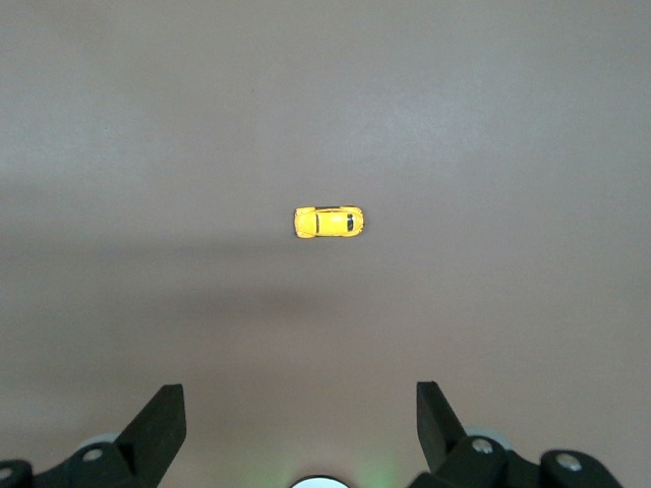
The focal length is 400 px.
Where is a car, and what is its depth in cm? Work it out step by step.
Position in the image: (328, 222)
Edge pixels: (294, 222), (364, 222)
Size in the image = 364 − 294 = 70 px
Actual size ≈ 10.5 cm
Depth = focal length × actual size ÷ size in the image = 400 × 10.5 ÷ 70 = 60.0 cm
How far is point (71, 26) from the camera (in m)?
0.598
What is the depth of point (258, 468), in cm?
71.1
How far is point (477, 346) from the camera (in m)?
0.646
